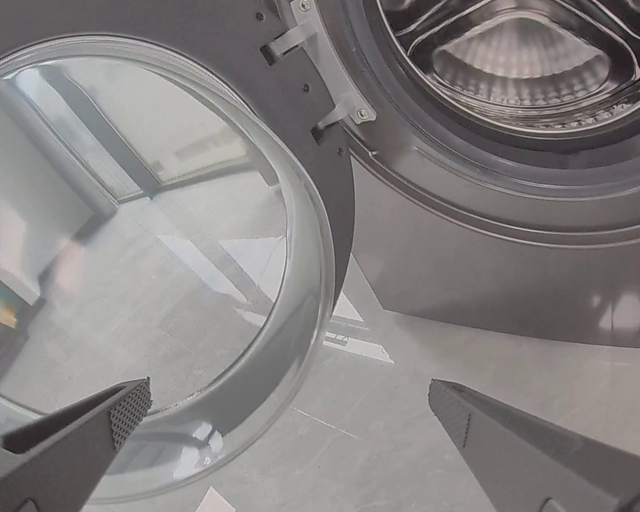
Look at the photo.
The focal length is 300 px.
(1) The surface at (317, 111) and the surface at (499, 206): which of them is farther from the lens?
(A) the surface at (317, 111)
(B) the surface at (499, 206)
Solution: B
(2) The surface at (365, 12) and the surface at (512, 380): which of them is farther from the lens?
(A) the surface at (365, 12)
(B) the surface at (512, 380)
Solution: B
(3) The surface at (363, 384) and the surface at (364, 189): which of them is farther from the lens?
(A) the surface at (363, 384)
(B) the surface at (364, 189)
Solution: A
